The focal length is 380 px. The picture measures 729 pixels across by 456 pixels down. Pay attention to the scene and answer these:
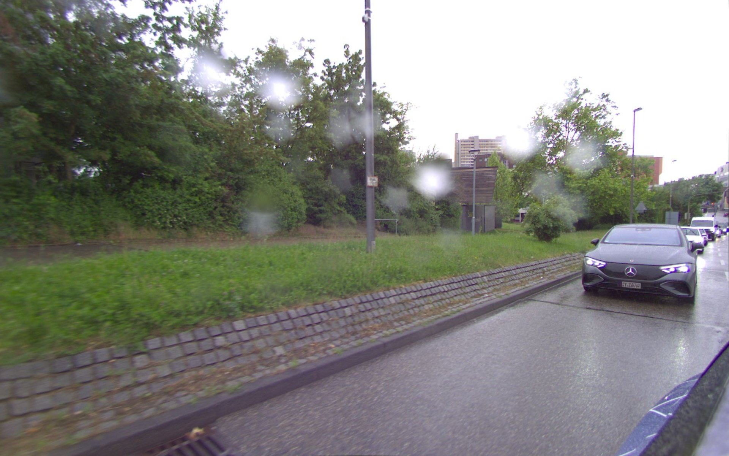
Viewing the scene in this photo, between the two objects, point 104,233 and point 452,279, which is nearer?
point 452,279

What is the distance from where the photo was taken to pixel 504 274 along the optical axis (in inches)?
327

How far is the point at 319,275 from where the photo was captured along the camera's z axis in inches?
201

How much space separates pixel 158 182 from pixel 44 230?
11.3ft

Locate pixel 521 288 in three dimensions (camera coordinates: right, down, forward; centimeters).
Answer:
(332, 127, 776)

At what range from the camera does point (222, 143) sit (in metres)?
14.4

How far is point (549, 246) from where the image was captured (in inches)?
500

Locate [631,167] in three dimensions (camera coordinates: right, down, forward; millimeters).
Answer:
(24669, -4902, 34181)

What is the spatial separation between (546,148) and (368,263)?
38.3 meters

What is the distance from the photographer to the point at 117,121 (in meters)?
10.2

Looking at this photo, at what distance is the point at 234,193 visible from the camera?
12.5 meters

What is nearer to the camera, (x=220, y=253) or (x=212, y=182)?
(x=220, y=253)

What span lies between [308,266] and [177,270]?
1.71 m

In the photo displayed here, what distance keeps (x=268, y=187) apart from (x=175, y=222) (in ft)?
12.5

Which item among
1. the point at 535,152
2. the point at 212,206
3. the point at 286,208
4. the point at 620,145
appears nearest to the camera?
the point at 212,206

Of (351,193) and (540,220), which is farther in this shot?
(351,193)

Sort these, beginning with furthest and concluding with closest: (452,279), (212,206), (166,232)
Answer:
(212,206)
(166,232)
(452,279)

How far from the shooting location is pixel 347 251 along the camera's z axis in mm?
6834

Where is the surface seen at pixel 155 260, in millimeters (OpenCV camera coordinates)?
(-2638, 458, 4859)

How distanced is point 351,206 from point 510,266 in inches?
585

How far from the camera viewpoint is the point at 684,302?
714 cm

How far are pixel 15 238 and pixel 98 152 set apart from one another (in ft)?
8.16

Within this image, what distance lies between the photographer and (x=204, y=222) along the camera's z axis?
11.5m
